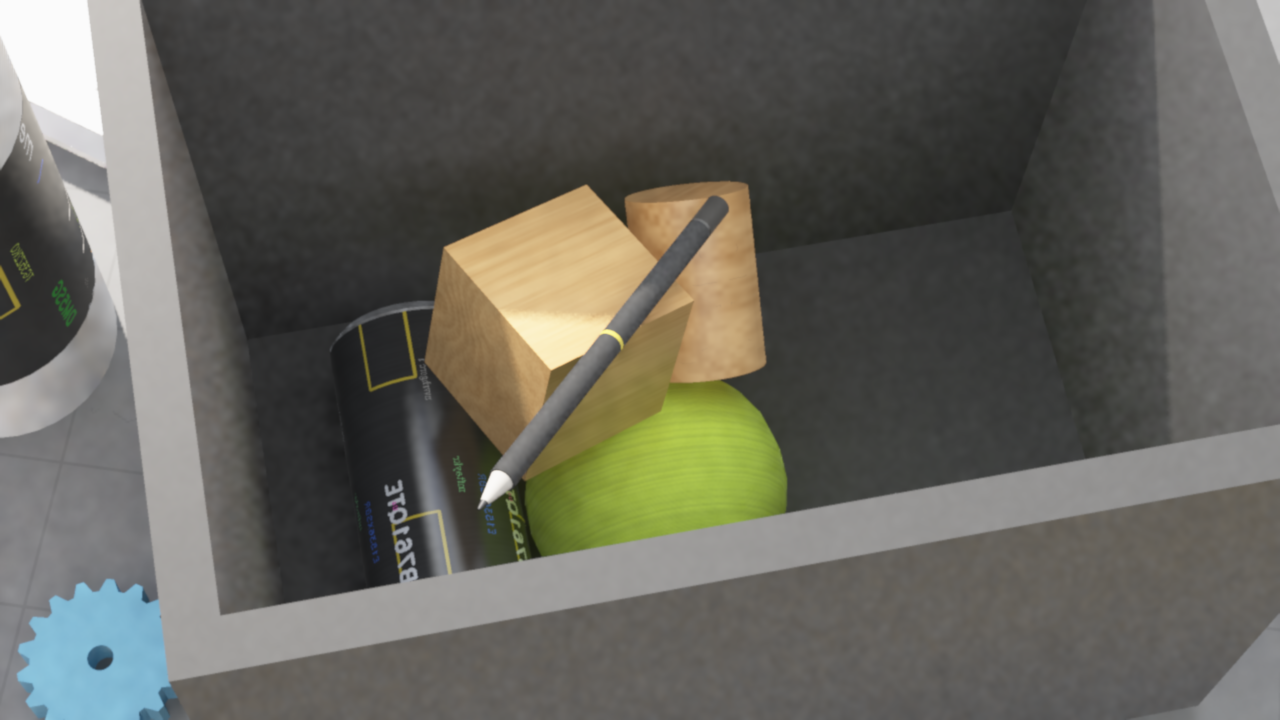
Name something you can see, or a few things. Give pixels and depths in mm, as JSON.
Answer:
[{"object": "cylinder", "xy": [708, 278], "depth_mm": 691}, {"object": "gear", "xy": [91, 641], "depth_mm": 744}]

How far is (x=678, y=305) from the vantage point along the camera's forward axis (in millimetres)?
663

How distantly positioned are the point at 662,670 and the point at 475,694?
49 mm

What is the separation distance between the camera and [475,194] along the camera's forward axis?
73.8 cm

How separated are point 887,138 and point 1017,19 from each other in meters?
0.070

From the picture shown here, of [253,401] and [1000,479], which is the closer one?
[1000,479]

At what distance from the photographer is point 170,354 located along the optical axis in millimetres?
559

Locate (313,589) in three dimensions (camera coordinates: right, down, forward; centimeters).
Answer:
(-10.7, 7.5, 76.3)

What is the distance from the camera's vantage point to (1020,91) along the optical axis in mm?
748

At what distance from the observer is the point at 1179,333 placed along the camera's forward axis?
2.205ft

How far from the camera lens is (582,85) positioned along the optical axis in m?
0.690

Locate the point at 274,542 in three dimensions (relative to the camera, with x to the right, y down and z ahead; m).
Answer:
(-0.120, 0.060, 0.761)

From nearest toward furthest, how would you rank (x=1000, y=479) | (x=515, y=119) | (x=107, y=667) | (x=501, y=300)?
(x=1000, y=479) → (x=501, y=300) → (x=515, y=119) → (x=107, y=667)

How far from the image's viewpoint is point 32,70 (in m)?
0.813

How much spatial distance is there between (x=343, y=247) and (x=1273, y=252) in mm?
304

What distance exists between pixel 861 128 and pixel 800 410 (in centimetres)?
10.3

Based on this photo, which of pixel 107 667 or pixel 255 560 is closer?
pixel 255 560

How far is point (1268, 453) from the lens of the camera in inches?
21.86
